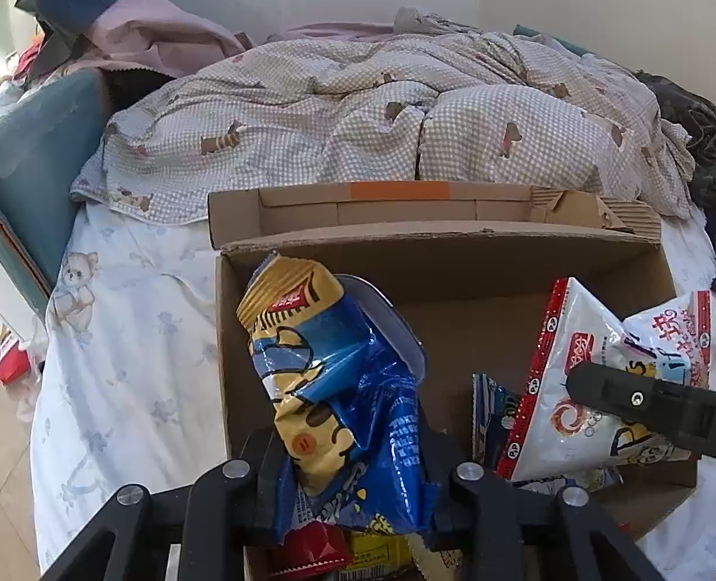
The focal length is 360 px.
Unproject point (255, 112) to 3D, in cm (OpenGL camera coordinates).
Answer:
(-15.4, 27.5, -48.3)

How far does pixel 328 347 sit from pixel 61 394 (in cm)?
32.2

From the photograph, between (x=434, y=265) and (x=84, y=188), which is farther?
(x=84, y=188)

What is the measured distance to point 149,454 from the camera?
218 millimetres

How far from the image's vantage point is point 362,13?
1147mm

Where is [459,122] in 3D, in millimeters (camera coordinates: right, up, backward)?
(122, 204, -386)

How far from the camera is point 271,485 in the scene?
7.0 cm

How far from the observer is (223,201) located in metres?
0.158

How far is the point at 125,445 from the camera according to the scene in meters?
0.219

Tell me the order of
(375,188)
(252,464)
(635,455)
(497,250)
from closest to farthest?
(252,464) → (635,455) → (497,250) → (375,188)

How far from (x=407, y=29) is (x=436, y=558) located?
1.330 meters

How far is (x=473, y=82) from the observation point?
0.474m

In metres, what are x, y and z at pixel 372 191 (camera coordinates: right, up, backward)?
(0.013, 0.092, -0.325)

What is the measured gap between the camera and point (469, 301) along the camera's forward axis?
25.8 cm

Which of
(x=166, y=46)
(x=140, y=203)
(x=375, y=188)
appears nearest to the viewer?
(x=375, y=188)

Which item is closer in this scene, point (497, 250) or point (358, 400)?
point (358, 400)

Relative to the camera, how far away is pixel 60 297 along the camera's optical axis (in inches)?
12.48

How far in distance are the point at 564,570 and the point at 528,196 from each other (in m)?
0.371

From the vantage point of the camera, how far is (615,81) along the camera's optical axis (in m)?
0.447

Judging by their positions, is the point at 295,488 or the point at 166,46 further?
the point at 166,46

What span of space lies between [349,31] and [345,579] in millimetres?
1480

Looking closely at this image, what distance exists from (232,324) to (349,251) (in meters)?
0.061

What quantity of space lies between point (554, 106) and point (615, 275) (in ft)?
0.905
